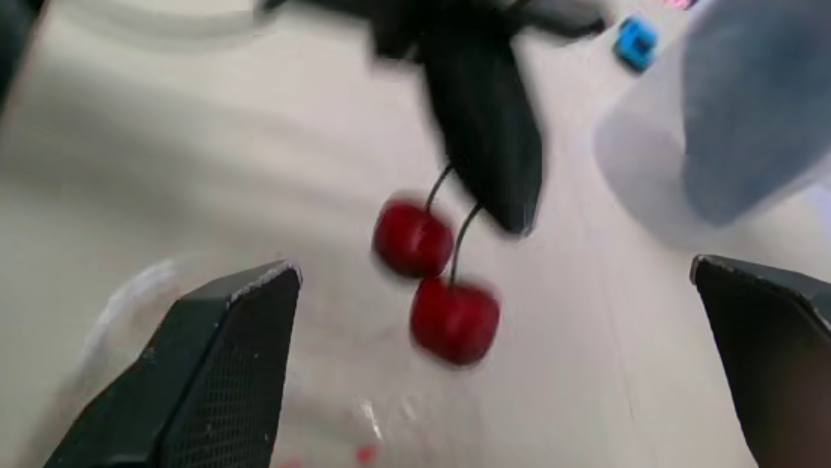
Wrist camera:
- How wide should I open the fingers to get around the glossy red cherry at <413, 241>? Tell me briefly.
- Just about 2.6 cm.
